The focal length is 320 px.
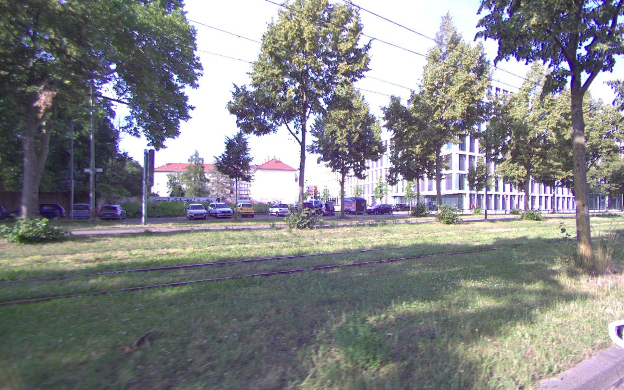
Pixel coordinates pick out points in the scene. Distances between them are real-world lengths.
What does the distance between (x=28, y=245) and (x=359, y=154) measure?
2618 cm

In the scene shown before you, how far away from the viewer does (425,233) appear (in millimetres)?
12483

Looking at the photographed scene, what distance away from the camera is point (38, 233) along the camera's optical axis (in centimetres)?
1007

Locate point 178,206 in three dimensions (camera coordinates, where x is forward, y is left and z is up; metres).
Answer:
(41.34, 17.52, -1.17)

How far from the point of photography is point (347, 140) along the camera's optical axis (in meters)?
27.4

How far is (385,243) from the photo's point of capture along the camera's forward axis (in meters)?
10.0

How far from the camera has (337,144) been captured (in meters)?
28.5

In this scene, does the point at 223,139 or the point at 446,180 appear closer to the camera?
the point at 223,139

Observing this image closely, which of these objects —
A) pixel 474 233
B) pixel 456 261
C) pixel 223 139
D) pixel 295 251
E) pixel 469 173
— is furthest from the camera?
pixel 469 173

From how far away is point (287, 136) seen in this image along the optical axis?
15.1 meters

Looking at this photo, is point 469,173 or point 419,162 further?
point 469,173

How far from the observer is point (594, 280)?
16.4 feet

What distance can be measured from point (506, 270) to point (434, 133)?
14.1 meters

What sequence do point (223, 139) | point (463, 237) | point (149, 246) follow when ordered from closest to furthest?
point (149, 246) → point (463, 237) → point (223, 139)

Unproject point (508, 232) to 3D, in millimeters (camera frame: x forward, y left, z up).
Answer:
(13497, -8199, -1428)

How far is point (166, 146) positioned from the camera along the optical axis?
29.9 meters

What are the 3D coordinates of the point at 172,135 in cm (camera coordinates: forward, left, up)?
(3002, 1336, 559)

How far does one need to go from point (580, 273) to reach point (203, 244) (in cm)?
898

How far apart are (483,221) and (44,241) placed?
2142cm

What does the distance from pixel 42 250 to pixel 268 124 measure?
29.0 ft

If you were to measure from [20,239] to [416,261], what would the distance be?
11.4 m

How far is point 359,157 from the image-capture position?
3106cm

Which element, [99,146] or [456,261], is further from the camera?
[99,146]
